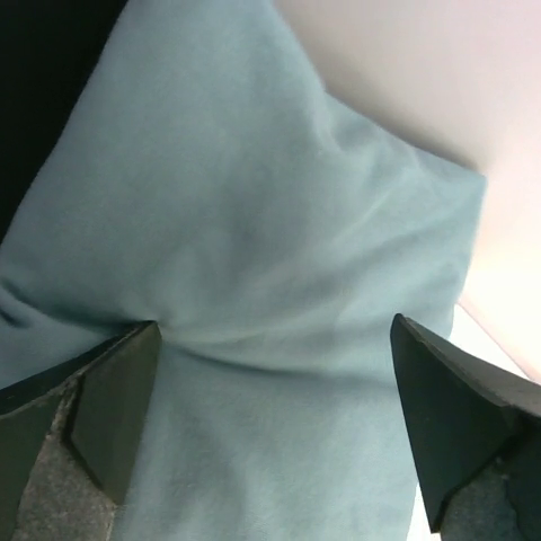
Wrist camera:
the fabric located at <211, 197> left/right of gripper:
left
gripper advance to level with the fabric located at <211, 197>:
3.4 centimetres
